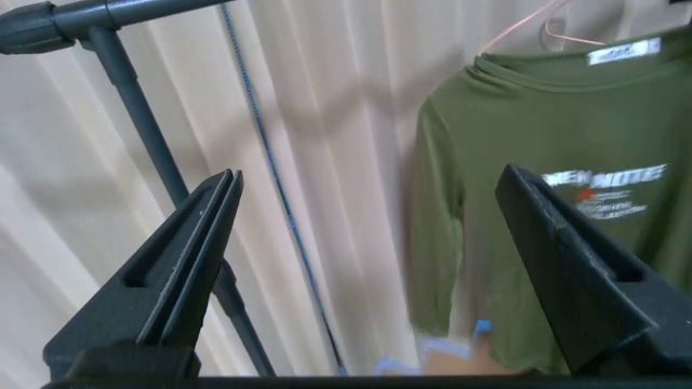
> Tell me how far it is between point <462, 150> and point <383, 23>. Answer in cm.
24.9 centimetres
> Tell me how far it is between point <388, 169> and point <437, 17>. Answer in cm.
26.7 centimetres
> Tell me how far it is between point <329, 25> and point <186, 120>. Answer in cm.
26.4 centimetres
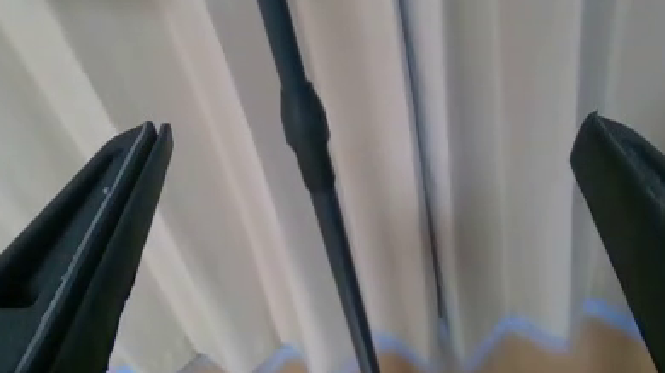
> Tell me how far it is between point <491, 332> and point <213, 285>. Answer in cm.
49.2 centimetres
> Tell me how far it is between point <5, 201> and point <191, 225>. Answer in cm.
25.4 centimetres
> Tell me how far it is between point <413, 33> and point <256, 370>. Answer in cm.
84.9 centimetres
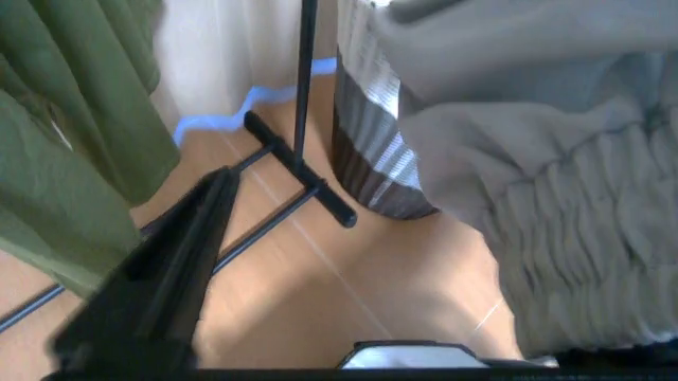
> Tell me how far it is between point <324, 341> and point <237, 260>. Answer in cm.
25.7 centimetres
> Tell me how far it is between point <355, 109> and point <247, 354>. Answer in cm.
52.3 centimetres
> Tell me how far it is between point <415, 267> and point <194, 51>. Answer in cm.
66.7 centimetres
